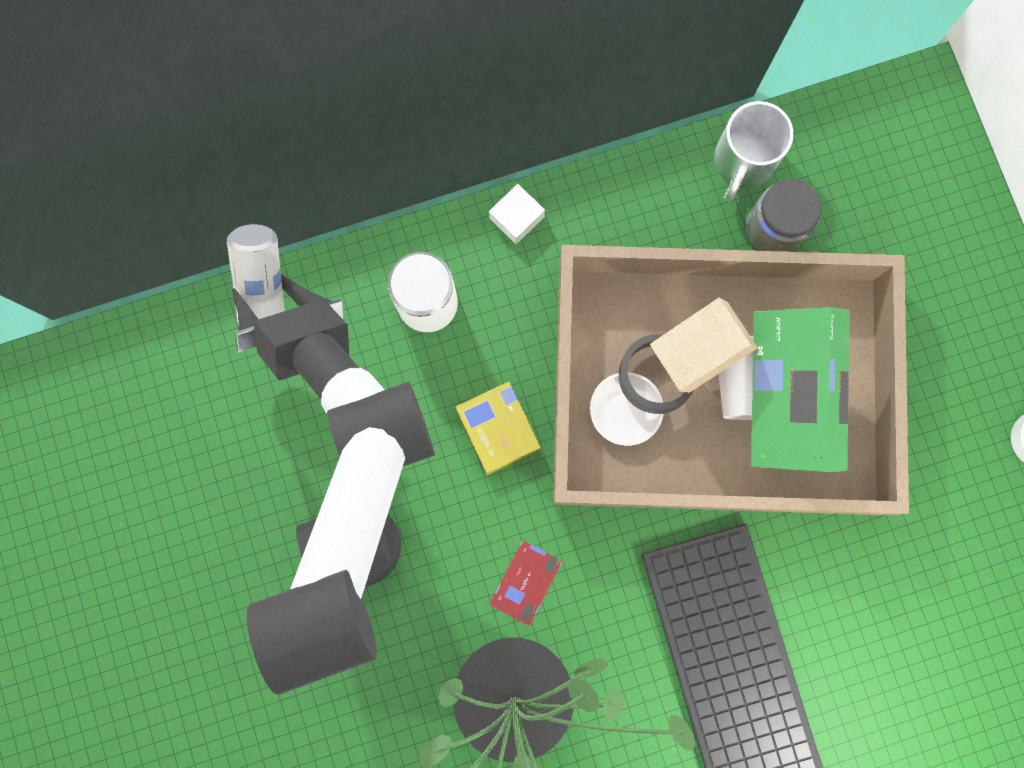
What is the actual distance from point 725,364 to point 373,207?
3.537 ft

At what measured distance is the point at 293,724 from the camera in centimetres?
129.4

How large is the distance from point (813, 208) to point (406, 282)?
478mm

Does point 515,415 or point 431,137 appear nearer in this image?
point 515,415

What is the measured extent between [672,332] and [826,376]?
0.571 feet

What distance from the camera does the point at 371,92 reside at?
1.644 m

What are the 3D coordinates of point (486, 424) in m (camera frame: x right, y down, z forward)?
(-0.030, 0.048, 1.317)

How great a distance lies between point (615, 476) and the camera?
52.35 inches

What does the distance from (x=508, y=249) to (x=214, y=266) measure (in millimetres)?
992

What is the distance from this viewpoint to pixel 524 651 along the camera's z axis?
1190mm

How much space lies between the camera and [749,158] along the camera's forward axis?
138.4cm

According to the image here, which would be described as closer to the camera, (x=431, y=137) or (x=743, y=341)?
(x=743, y=341)

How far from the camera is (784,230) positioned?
50.29 inches

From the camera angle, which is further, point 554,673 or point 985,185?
point 985,185

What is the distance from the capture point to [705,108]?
2207 millimetres

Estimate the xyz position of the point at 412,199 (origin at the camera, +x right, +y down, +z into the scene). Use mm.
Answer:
(-195, -362, 2169)

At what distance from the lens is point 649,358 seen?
1.350m
